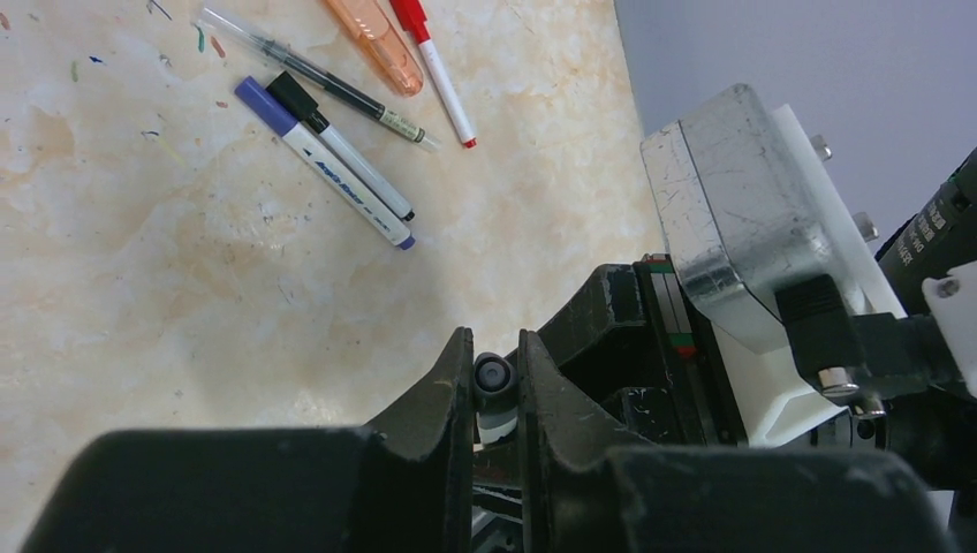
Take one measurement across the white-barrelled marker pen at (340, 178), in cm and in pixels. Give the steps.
Physical size ≈ 12.1 cm
Edge pixels: (240, 83), (411, 245)
Apparent size = √((411 − 240)² + (245 − 83)²) = 236 px
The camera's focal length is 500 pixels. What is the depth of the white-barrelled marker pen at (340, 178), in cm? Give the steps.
Distance = focal length × physical size ÷ apparent size = 500 × 12.1 ÷ 236 = 25.6 cm
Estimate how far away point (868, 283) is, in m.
0.077
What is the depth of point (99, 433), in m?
0.211
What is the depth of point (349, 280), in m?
0.286
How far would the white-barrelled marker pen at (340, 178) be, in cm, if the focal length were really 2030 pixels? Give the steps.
Distance = focal length × physical size ÷ apparent size = 2030 × 12.1 ÷ 236 = 104.1 cm
